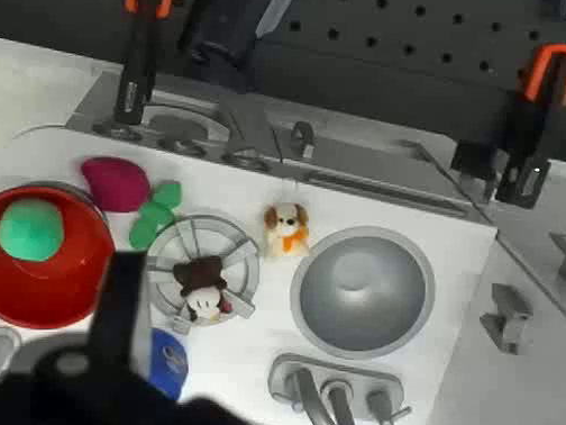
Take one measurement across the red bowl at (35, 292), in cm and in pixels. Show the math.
Real span ≈ 15.7 cm
Edge pixels: (12, 322), (55, 187)
Span in pixels = √((55 − 12)² + (322 − 187)²) = 142 px
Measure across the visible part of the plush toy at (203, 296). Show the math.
Real span ≈ 7.0 cm
Edge pixels: (195, 259), (209, 320)
Span in pixels = √((209 − 195)² + (320 − 259)²) = 63 px
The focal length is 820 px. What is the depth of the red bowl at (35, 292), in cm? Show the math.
Distance from the camera = focal length × real span / span in pixels = 820 × 15.7 / 142 = 90.7 cm
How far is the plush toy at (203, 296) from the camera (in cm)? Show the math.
Distance from the camera = focal length × real span / span in pixels = 820 × 7.0 / 63 = 91.1 cm
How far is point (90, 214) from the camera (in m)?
0.879
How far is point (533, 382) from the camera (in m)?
0.775
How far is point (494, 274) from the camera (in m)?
0.913
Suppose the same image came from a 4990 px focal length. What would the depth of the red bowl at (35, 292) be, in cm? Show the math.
Distance from the camera = focal length × real span / span in pixels = 4990 × 15.7 / 142 = 551.7 cm
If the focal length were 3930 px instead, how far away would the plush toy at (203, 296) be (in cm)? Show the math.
Distance from the camera = focal length × real span / span in pixels = 3930 × 7.0 / 63 = 436.7 cm
